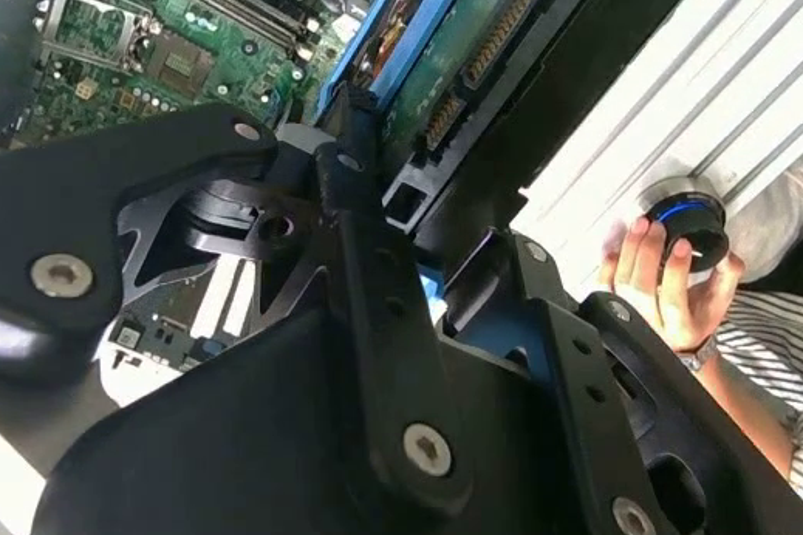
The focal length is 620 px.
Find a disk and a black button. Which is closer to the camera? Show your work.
Disk: at (486, 6), depth ≈ 12.6 cm
Black button: at (690, 223), depth ≈ 46.8 cm
Compare the depths: 12.6 < 46.8
Closer: disk
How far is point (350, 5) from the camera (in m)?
0.35
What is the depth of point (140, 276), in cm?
9.7
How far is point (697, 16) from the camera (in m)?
0.43
